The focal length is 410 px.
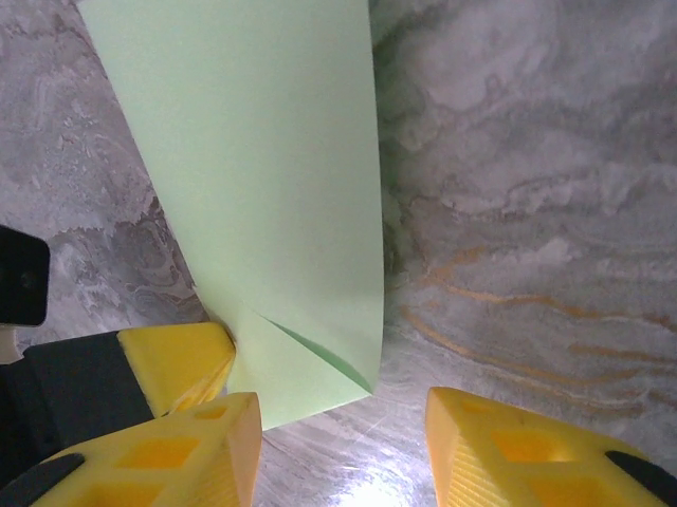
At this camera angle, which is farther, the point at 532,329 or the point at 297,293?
the point at 297,293

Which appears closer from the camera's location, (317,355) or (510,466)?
(510,466)

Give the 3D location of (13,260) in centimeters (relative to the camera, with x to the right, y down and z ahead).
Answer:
(-14.4, 0.3, 18.0)

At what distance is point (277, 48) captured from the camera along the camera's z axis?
0.314ft

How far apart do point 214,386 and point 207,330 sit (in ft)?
0.079

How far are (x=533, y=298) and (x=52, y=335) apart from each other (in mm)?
582

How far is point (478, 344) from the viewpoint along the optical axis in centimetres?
9.5

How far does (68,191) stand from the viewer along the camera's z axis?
240mm

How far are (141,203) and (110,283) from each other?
0.104 metres

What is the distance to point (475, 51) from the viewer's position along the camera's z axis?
0.070 metres

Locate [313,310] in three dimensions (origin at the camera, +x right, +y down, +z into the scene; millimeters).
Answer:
(-8, 17, 128)

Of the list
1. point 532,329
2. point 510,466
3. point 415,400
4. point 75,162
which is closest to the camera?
point 510,466

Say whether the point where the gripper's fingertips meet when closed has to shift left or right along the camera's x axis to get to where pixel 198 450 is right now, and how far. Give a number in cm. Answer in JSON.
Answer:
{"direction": "left", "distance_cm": 2.4}

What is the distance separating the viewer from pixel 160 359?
149 millimetres

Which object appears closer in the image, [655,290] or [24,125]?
[655,290]

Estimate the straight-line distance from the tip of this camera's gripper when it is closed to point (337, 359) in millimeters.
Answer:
37

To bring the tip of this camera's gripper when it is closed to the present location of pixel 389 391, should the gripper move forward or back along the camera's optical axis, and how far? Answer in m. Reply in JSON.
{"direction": "forward", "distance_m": 0.029}

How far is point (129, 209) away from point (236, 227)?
87 mm

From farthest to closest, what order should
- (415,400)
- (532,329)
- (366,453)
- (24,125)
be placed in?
(24,125)
(366,453)
(415,400)
(532,329)

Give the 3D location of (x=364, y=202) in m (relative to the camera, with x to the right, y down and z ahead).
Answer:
(0.006, -0.012, 0.099)

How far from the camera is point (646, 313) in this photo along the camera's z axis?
70mm

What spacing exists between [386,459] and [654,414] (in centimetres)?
8.6

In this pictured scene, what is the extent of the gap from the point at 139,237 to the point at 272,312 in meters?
0.096

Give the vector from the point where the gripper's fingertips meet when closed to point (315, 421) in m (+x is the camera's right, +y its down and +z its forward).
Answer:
(-0.010, 0.030, 0.066)

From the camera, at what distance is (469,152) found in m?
0.078

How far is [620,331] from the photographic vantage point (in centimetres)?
7.4

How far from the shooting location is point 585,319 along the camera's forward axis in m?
0.077
